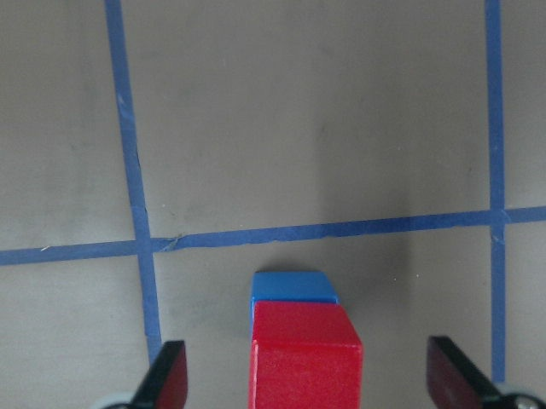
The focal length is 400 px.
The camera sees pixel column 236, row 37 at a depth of 24.7 cm.
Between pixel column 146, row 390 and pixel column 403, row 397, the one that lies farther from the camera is pixel column 403, row 397.
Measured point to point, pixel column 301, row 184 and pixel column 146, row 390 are 16.9 cm apart.
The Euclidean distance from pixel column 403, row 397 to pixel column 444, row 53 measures 23.4 cm.
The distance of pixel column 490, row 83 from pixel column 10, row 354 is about 36.5 cm.
